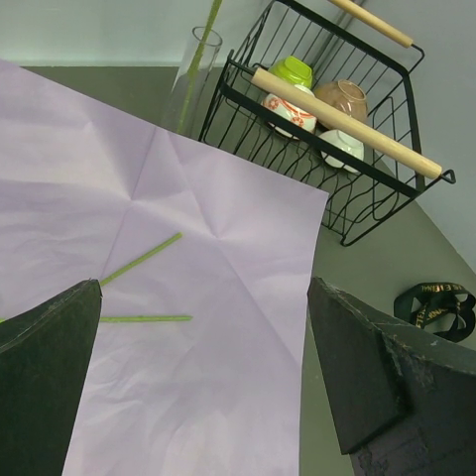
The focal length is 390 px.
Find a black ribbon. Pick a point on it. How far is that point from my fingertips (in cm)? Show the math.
Where the fingertips would meet: at (202, 288), depth: about 14.9 cm
Black ribbon: at (438, 307), depth: about 60.7 cm
Forward = object depth - fingertip depth = 60.7 - 14.9 = 45.8 cm
Right of the fingertips: about 37.6 cm
Down from the fingertips: about 9.0 cm
Total distance = sqrt(forward^2 + right^2 + down^2) = sqrt(45.8^2 + 37.6^2 + 9.0^2) = 59.9 cm
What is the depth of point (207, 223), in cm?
53.8
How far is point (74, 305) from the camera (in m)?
0.12
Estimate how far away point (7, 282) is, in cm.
41.2
